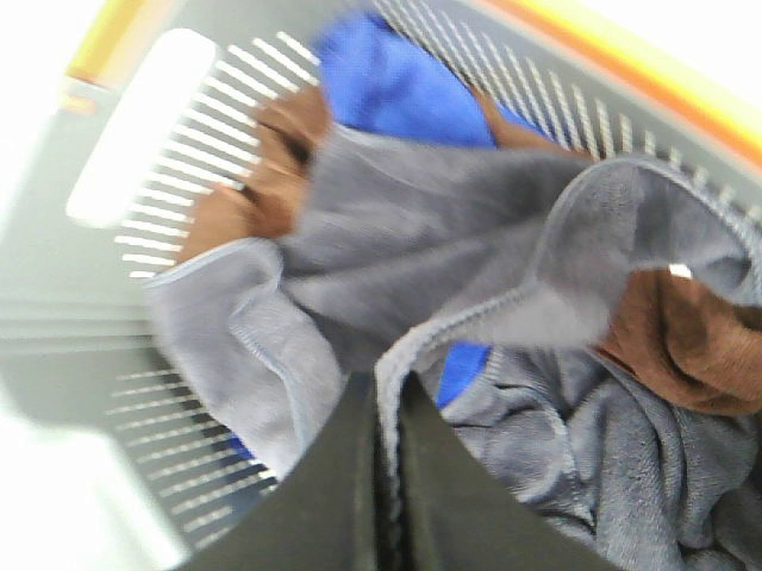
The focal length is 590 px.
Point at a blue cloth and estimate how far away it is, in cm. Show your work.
Position in the image: (392, 83)
Endpoints: (320, 39), (458, 145)
Span in the image = √((458 - 320)² + (145 - 39)²) = 174 px
Physical span ≈ 9.6 cm
Distance from the camera = focal length × physical span / span in the image = 590 × 9.6 / 174 = 32.6 cm
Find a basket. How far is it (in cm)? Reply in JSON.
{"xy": [72, 344], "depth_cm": 32.6}
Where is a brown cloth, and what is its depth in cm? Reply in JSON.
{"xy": [689, 340], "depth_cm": 24.2}
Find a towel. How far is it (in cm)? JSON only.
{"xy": [454, 226], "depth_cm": 30.9}
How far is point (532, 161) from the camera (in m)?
0.27
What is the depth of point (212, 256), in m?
0.33
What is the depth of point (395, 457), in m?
0.09
